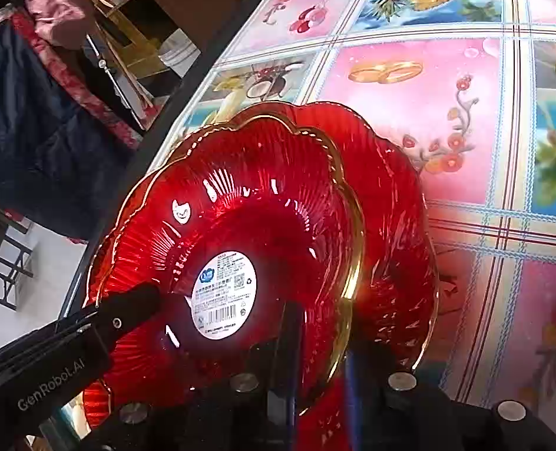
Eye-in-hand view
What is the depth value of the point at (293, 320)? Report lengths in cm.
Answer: 10.3 centimetres
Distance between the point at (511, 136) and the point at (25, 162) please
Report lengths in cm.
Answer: 66.2 centimetres
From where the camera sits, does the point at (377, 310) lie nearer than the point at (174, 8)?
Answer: Yep
